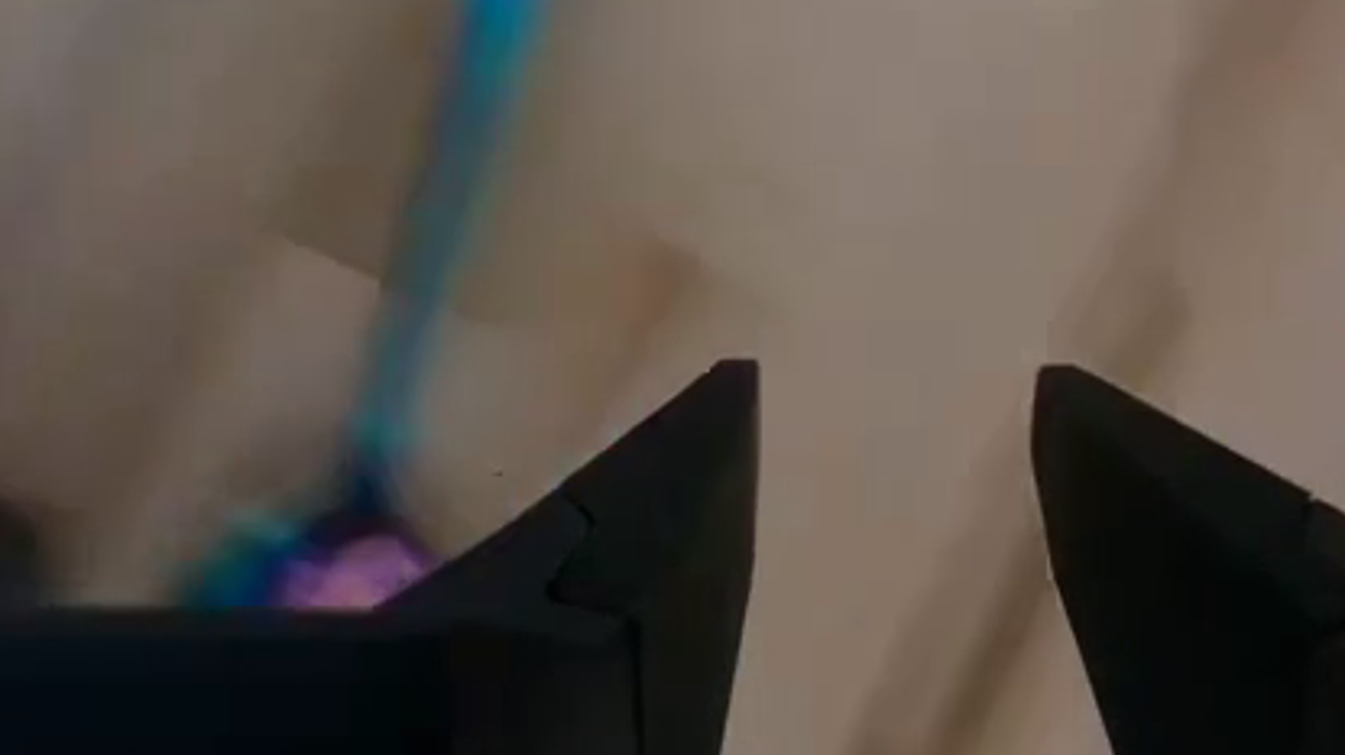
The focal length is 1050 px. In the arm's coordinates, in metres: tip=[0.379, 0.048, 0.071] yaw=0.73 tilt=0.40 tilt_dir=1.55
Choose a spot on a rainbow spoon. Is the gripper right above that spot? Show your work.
Rainbow spoon: pixel (474, 170)
Spot straight below the gripper: (753, 323)
Offset right in the picture ≈ -0.047 m
Offset up in the picture ≈ 0.027 m
Picture right, in the arm's axes = (cos(yaw), sin(yaw)) = (cos(0.73), sin(0.73)) = (0.745, 0.667)
Picture up, in the arm's axes = (-sin(yaw), cos(yaw)) = (-0.667, 0.745)
Move = offset right · picture right + offset up · picture up = -0.047 · (0.745, 0.667) + 0.027 · (-0.667, 0.745) = (-0.053, -0.011) m
Goal = tip + move = (0.379, 0.048) + (-0.053, -0.011) = (0.326, 0.037) m
Distance to move = √((-0.053)² + (-0.011)²) = 0.054 m
Lined up (within 0.02 m)? 0.054 ≥ 0.02, so no
